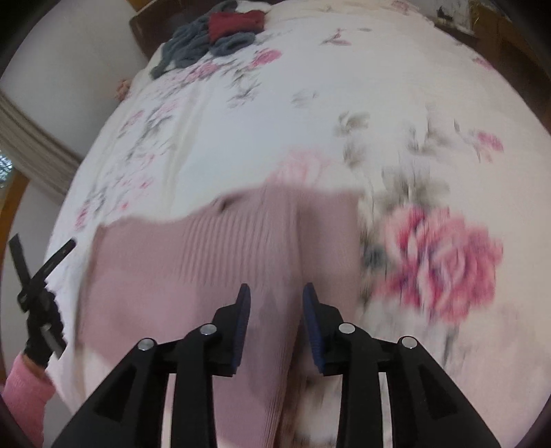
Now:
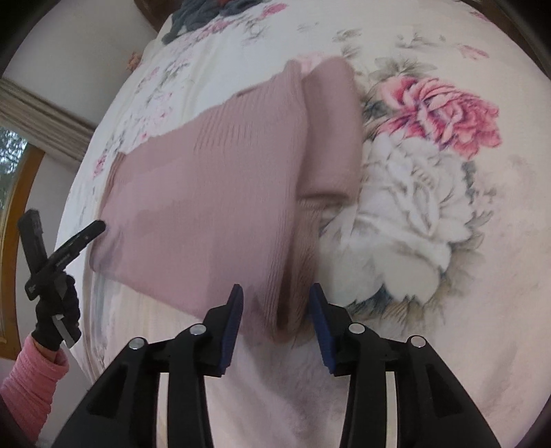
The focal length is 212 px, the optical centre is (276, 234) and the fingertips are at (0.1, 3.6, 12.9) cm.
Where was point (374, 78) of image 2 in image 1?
[379, 204]
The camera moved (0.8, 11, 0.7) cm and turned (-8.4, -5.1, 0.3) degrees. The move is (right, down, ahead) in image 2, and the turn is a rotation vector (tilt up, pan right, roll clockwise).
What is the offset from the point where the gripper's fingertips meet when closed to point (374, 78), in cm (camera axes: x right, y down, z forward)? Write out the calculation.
Same point in image 1: (379, 204)
Lens distortion: too large to triangulate
Depth ~ 15.8 cm
Right of the camera ~ 10.3 cm
Down from the camera ~ -16.4 cm
Offset = (right, down, depth) - fingertips = (10.3, -16.4, 15.8) - (0.1, 3.6, 12.9) = (10.2, -20.0, 2.9) cm
Would closing now pinch that exact spot? no
